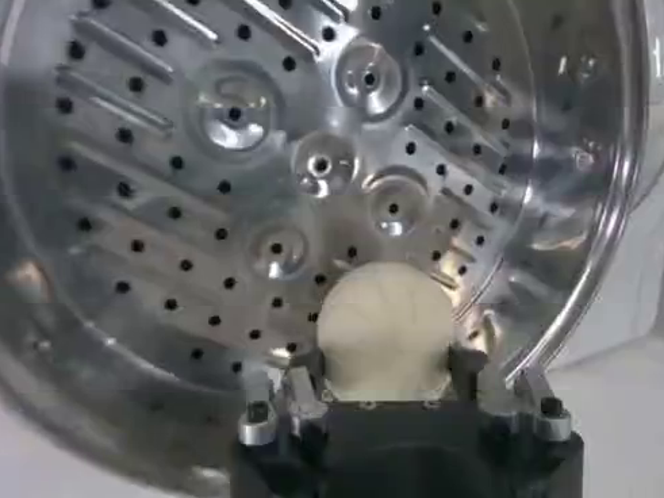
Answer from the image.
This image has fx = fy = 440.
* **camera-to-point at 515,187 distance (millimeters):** 271
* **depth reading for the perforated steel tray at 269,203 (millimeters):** 238
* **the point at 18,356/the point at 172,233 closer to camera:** point at 18,356
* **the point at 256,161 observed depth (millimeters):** 229
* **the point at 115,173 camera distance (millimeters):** 214
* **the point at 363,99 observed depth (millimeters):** 234
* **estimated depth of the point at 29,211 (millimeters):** 203
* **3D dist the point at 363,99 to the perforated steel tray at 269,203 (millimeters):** 74
